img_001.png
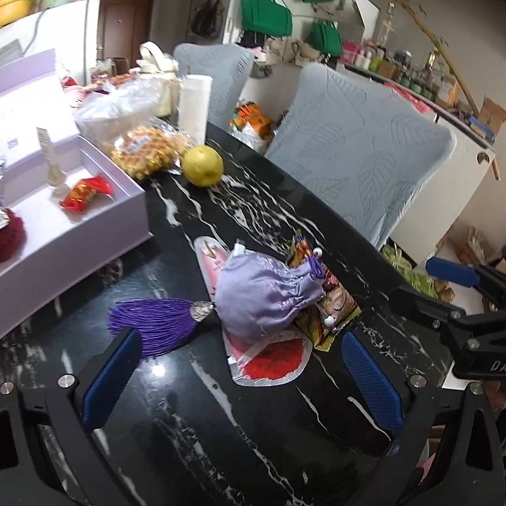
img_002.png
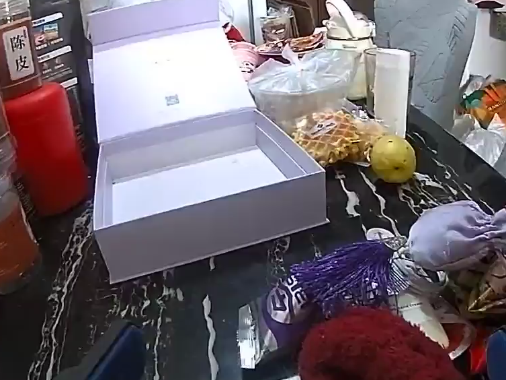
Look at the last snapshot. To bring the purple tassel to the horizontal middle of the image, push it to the left.
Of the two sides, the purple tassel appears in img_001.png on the left.
